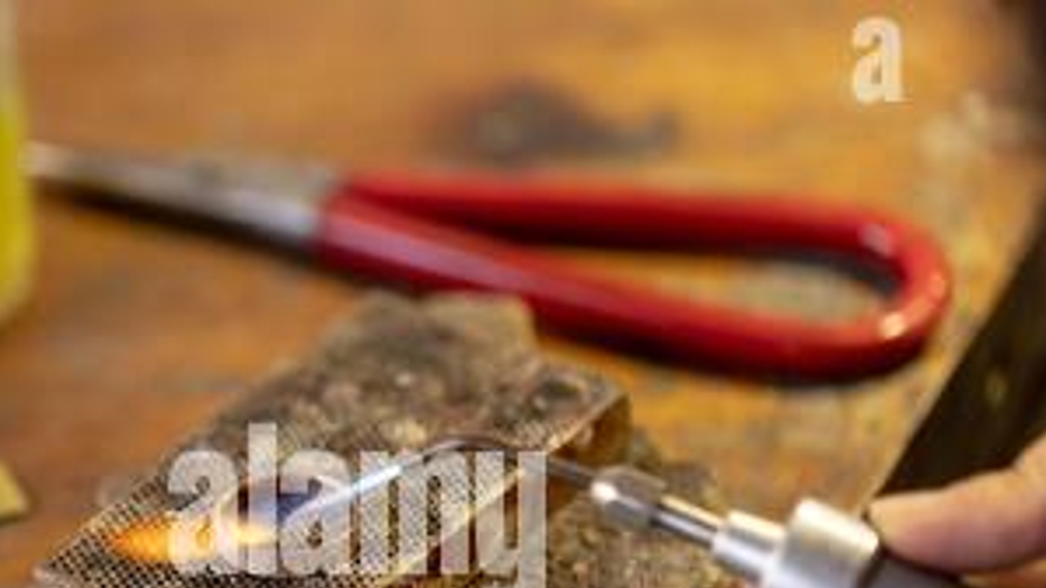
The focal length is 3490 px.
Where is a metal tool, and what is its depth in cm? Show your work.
Location: (536, 278)
Edge pixels: (33, 166), (942, 306)
Apparent span = √((942 − 33)² + (306 − 166)²) = 920 px
Actual span ≈ 16.7 cm
Distance from the camera = focal length × actual span / apparent span = 3490 × 16.7 / 920 = 63.4 cm
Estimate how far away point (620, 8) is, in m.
0.724
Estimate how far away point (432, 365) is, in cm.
56.1
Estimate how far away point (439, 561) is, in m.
0.517
